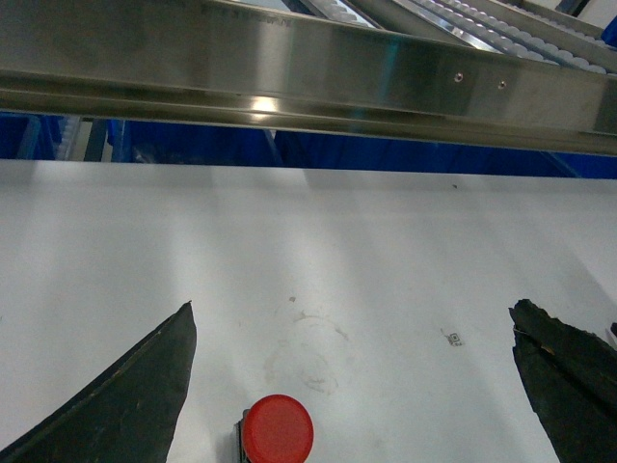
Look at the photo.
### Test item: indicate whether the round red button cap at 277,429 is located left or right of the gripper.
Left

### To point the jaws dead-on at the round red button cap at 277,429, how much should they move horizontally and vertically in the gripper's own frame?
2.9 centimeters to the left, 12.0 centimeters down

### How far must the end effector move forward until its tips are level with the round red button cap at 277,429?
5.2 centimeters

